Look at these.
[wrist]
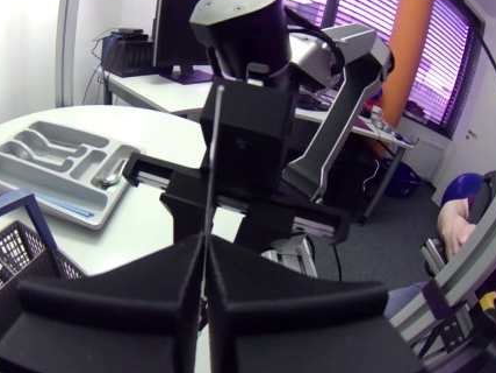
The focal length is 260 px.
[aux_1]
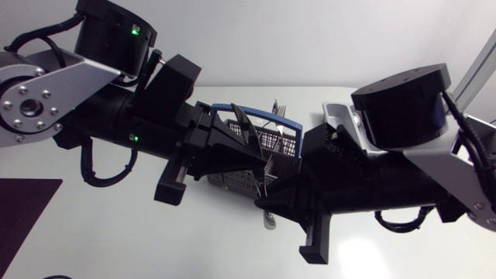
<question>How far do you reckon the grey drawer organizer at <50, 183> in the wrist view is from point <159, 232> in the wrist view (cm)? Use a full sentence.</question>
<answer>The real-world distance between the grey drawer organizer at <50, 183> in the wrist view and point <159, 232> in the wrist view is approximately 27.0 cm.</answer>
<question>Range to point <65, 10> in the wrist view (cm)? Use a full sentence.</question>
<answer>Point <65, 10> in the wrist view lies at roughly 50.8 cm from the camera.</answer>
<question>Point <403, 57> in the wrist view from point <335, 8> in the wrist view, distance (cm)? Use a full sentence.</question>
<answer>Point <335, 8> in the wrist view lies at a distance from point <403, 57> in the wrist view of about 75.1 cm.</answer>
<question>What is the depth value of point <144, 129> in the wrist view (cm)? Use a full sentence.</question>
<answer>Looking through the camera, point <144, 129> in the wrist view is about 74.8 cm away.</answer>
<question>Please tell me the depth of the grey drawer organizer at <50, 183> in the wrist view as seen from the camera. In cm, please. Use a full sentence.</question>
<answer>The z-distance from the camera to the grey drawer organizer at <50, 183> in the wrist view is 45.1 cm.</answer>
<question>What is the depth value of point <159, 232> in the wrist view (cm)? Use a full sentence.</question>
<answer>The photo places point <159, 232> in the wrist view at a depth of 48.9 cm.</answer>
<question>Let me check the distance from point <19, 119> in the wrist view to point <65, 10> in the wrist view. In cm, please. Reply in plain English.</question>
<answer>Straight-line distance, point <19, 119> in the wrist view to point <65, 10> in the wrist view: 39.1 cm.</answer>
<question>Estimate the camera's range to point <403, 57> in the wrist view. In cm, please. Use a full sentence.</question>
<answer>Looking through the camera, point <403, 57> in the wrist view is about 181.7 cm away.</answer>
